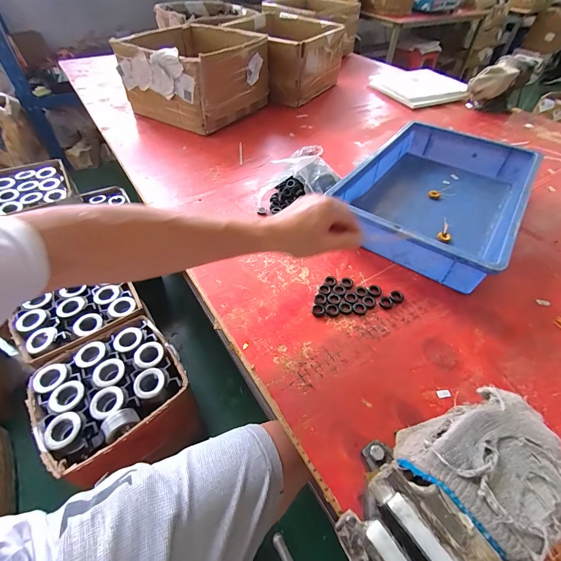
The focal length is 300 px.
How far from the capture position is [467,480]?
21.3 centimetres

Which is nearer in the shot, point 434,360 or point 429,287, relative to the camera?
point 434,360

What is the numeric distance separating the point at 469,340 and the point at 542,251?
0.28m

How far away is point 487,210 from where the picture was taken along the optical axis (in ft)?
2.03

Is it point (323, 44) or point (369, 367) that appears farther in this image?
point (323, 44)

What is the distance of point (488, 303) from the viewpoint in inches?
18.39

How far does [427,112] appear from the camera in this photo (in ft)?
3.17

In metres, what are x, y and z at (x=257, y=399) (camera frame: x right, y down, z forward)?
(-0.072, 0.373, 0.939)

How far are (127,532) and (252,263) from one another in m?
0.38

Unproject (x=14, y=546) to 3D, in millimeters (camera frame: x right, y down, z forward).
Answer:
(-270, 270, 303)

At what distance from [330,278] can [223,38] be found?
866 millimetres

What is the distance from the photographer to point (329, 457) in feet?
1.05

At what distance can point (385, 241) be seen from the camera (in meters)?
0.49

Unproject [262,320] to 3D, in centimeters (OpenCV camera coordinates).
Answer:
(-2.7, 5.9, 43.8)

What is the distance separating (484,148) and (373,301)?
51.7 cm

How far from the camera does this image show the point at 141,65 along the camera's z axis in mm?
794

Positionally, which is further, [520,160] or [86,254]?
[520,160]

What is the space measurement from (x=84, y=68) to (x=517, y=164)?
160.5 cm

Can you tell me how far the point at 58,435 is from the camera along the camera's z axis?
0.72m

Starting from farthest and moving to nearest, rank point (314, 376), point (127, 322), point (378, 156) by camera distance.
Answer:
1. point (127, 322)
2. point (378, 156)
3. point (314, 376)

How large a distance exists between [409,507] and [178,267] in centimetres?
29.8

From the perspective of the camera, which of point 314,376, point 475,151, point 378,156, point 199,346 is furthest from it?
point 199,346

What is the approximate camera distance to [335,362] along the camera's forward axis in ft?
1.30
